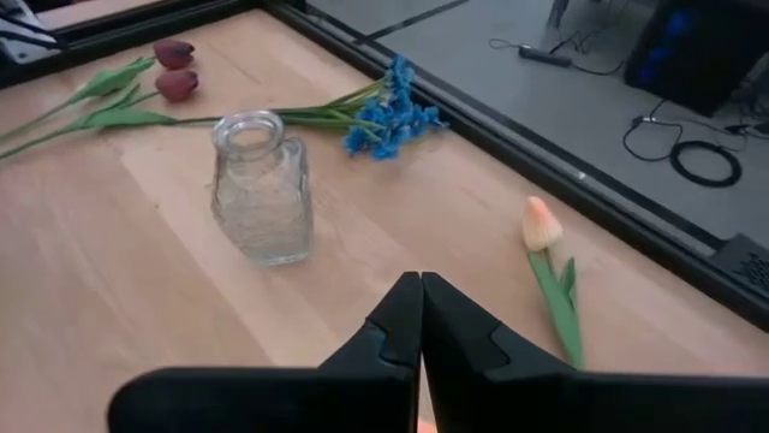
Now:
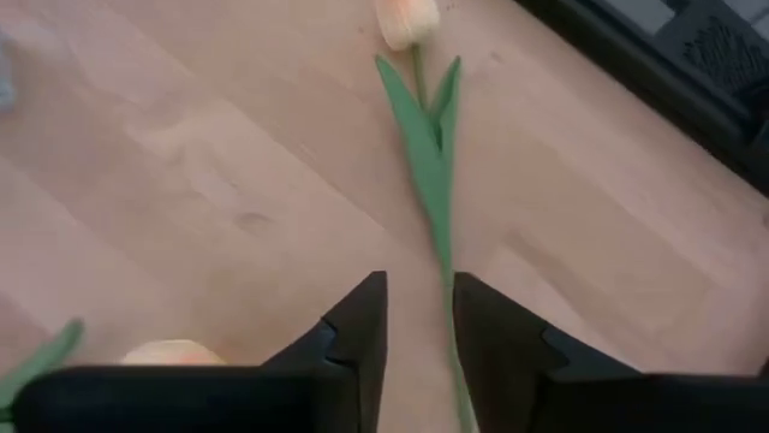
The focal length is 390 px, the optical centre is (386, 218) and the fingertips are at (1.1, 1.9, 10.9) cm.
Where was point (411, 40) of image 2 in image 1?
[546, 244]
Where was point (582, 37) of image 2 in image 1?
[657, 254]
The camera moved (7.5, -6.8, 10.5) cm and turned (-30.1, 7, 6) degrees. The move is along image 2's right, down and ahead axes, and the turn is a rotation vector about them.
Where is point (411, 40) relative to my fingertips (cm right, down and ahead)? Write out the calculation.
Match in image 1: (546, 244)
Lens distortion: small
Corrected for the turn = (546, 244) rotated by (30.1, -7, -6) degrees = (498, 12)
Parallax in x = 498 - 411 = 87 px
Pixels from centre = 498 - 386 = 112 px
Depth = (focal length × move right - pixels from centre × move ahead) / parallax = (390 × 7.5 - 112 × 10.5) / 87 = (2925 - 1176) / 87 = 1749 / 87 = 20.1 cm
Right of the camera = (x - centre x) × depth / focal length = (411 - 386) × 20.1 / 390 = 1.3 cm
Down from the camera = (y - centre y) × depth / focal length = (40 - 218) × 20.1 / 390 = -9.2 cm
Offset = (right, down, depth) - fingertips = (1.3, -9.2, 20.1) - (1.1, 1.9, 10.9) = (0.2, -11.1, 9.2) cm
Is that point where the fingertips would close? no
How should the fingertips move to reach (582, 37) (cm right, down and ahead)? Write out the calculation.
Match in image 1: (657, 254)
Lens distortion: small
Corrected for the turn = (657, 254) rotated by (30.1, -7, -6) degrees = (608, 14)
Parallax in x = 608 - 582 = 26 px
Pixels from centre = 608 - 386 = 222 px
Depth = (focal length × move right - pixels from centre × move ahead) / parallax = (390 × 7.5 - 222 × 10.5) / 26 = (2925 - 2331) / 26 = 594 / 26 = 22.8 cm
Right of the camera = (x - centre x) × depth / focal length = (582 - 386) × 22.8 / 390 = 11.5 cm
Down from the camera = (y - centre y) × depth / focal length = (37 - 218) × 22.8 / 390 = -10.6 cm
Offset = (right, down, depth) - fingertips = (11.5, -10.6, 22.8) - (1.1, 1.9, 10.9) = (10.4, -12.5, 11.9) cm
Is that point where the fingertips would close? no
